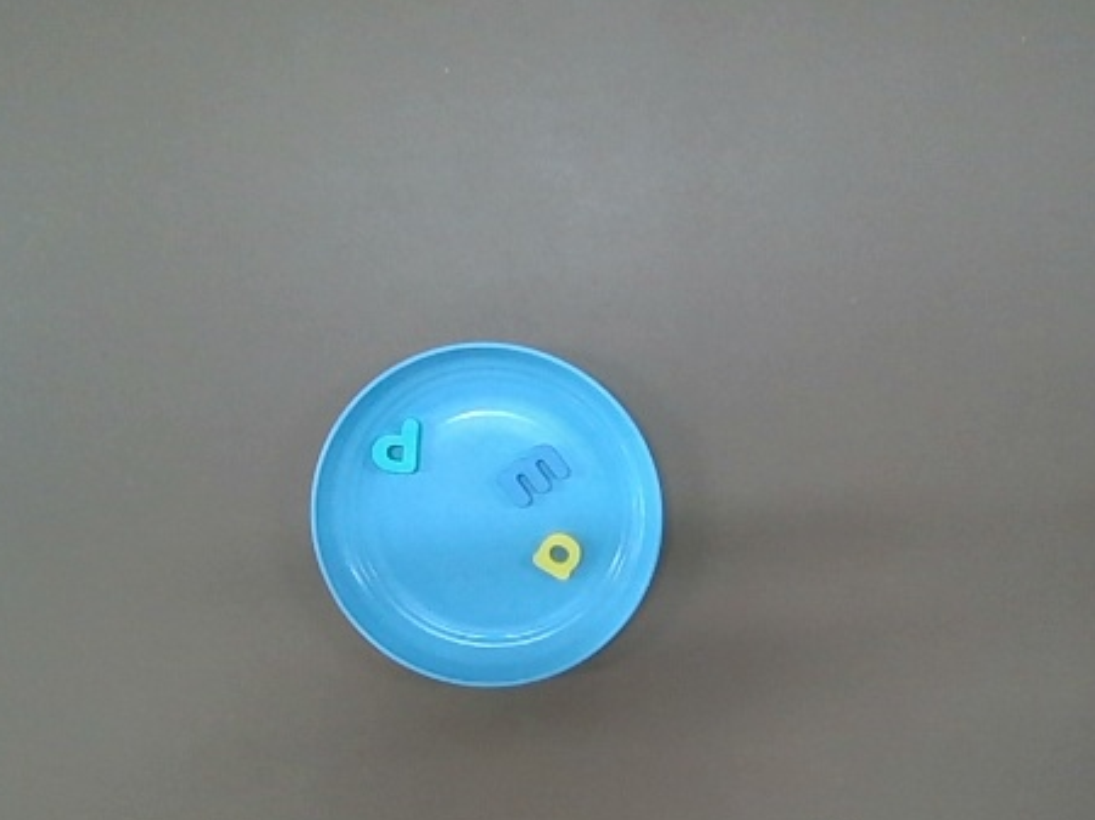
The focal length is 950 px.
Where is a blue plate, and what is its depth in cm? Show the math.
Pixel: (375, 592)
Edges: (310, 515), (663, 515)
Apparent span = 663 - 310 = 353 px
True span ≈ 19.8 cm
Depth = focal length · true span / apparent span = 950 · 19.8 / 353 = 53.3 cm
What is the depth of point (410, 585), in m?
0.56
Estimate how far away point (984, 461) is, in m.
0.55
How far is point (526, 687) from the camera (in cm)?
57.3
